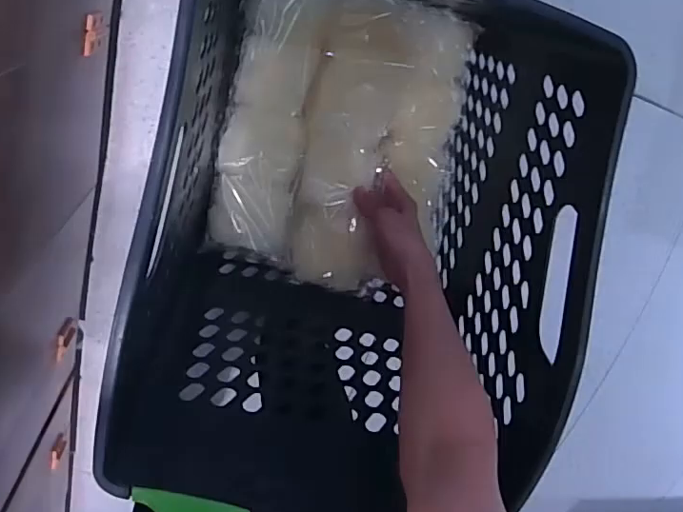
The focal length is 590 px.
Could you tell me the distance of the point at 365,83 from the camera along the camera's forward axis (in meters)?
0.700

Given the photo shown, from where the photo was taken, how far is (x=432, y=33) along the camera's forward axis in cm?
69.2

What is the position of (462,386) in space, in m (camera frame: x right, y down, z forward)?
(0.105, 0.107, 0.474)

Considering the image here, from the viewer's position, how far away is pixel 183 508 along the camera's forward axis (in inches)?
17.00

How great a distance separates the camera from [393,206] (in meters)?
0.649

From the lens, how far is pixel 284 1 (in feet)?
2.091

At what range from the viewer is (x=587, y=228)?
0.485 m

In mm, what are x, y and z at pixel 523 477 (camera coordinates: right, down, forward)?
(178, 198, 494)

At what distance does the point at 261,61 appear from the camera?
65.8cm

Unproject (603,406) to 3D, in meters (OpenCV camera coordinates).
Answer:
(0.641, 0.347, 1.257)

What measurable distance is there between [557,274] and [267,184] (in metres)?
0.363

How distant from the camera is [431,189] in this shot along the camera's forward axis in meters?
0.817

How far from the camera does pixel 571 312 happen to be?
0.489m

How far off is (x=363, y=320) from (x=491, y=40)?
1.278 ft
